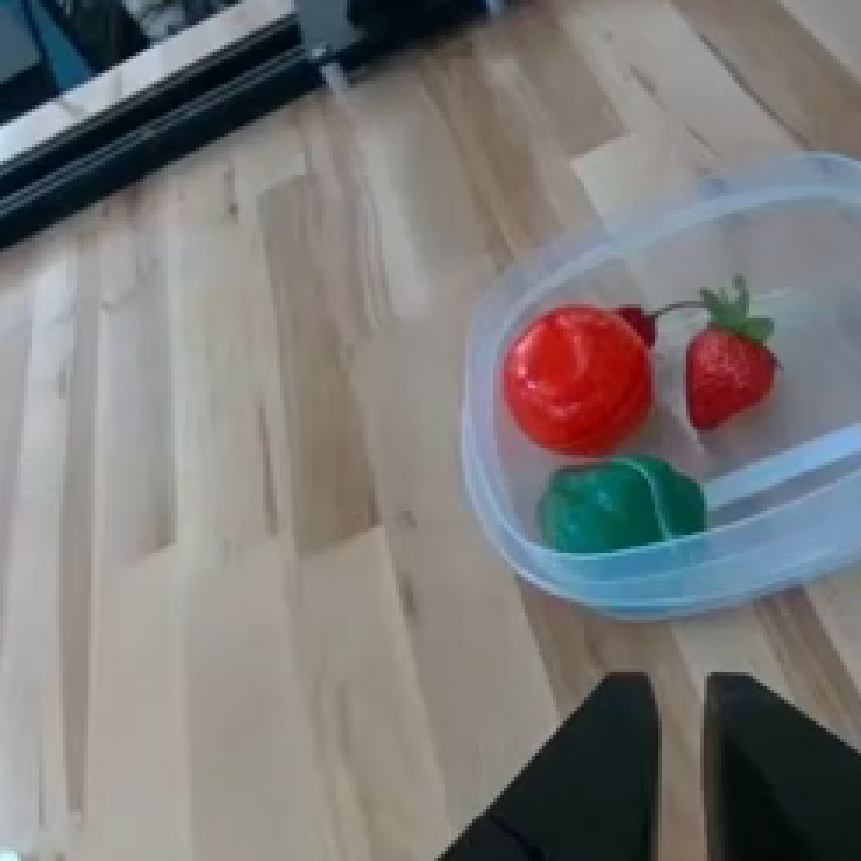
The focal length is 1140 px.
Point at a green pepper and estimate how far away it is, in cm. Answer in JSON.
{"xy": [621, 505], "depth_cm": 35.7}
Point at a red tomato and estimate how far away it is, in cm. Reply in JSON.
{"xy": [579, 372], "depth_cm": 39.6}
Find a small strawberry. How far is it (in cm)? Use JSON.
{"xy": [729, 355], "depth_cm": 39.5}
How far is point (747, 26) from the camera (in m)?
0.563
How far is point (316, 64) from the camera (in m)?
0.667
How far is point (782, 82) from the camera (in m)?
0.525
